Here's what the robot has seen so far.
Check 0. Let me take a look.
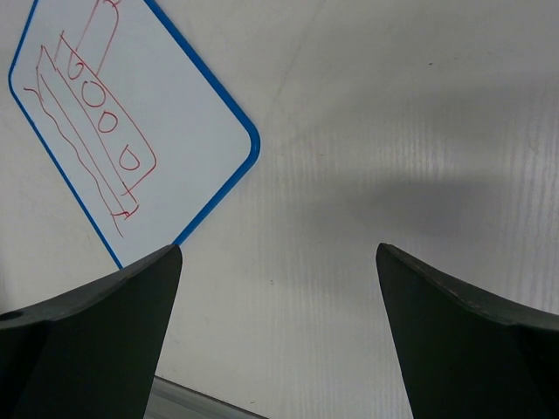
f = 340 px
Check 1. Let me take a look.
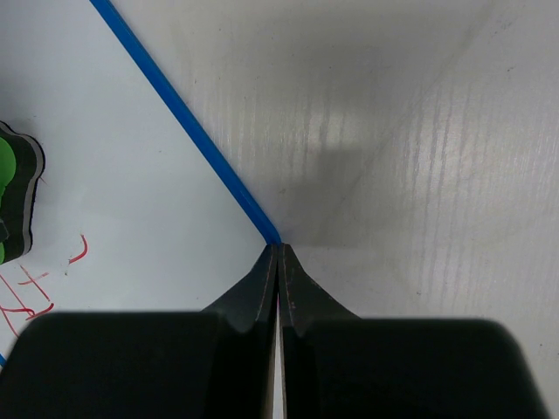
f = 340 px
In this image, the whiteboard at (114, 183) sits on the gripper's left.
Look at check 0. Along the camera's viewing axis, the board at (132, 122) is 30.9 cm out.
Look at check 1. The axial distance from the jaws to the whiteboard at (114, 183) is 3.8 cm.
